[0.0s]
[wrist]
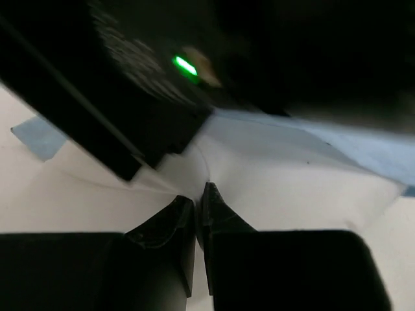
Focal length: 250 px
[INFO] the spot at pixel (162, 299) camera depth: 0.06 m.
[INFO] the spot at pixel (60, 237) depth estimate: 0.03 m.
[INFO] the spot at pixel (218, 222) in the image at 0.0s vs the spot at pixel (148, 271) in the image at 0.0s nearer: The spot at pixel (148, 271) in the image at 0.0s.
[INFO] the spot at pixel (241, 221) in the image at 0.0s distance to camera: 0.09 m.
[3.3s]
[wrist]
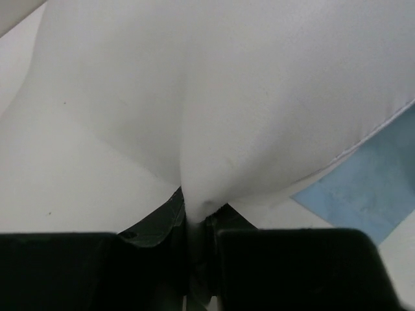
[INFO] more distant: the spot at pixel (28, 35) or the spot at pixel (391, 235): The spot at pixel (28, 35).
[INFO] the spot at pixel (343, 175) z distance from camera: 0.26 m.
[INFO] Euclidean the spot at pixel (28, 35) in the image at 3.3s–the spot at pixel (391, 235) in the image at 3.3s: 0.56 m.
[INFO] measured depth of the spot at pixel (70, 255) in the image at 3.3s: 0.03 m.
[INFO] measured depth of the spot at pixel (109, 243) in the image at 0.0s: 0.03 m.
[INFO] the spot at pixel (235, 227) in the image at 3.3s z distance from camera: 0.08 m.
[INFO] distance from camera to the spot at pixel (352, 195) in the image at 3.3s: 0.26 m.
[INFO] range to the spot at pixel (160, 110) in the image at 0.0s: 0.09 m.
